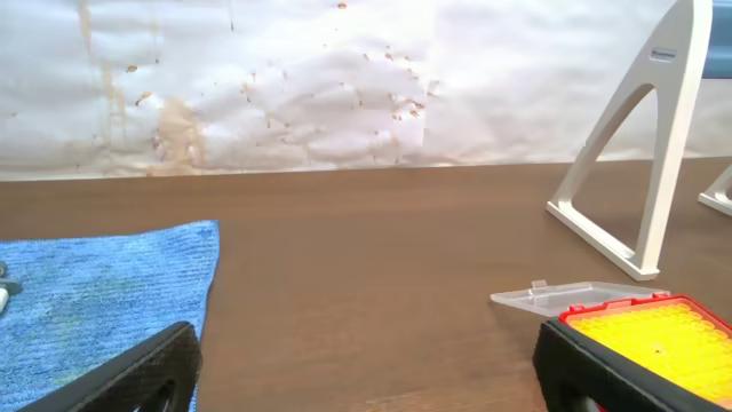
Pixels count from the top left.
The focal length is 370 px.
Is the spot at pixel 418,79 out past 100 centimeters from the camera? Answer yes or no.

No

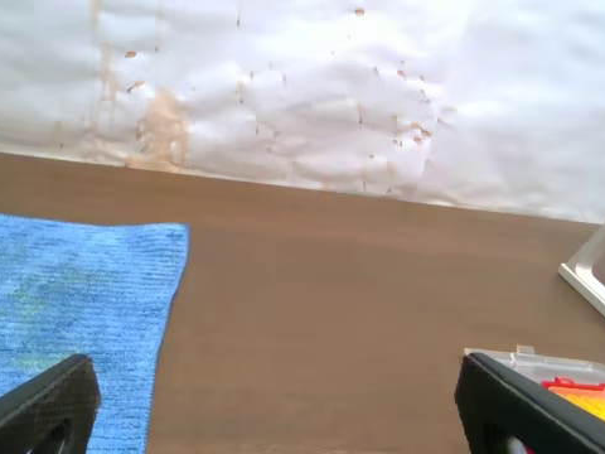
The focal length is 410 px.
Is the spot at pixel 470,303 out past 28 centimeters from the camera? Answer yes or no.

Yes

